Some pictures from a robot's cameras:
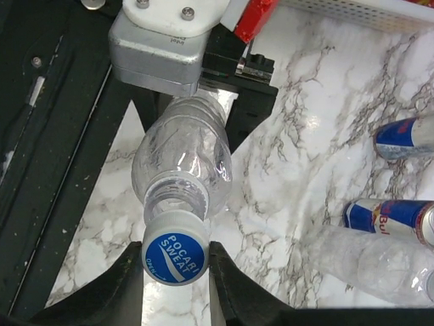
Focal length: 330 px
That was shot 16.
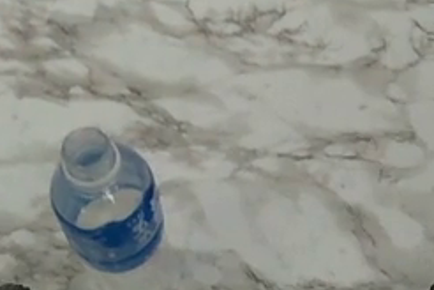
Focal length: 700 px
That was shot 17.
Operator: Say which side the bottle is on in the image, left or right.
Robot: Left.
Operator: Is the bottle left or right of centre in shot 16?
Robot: Right.
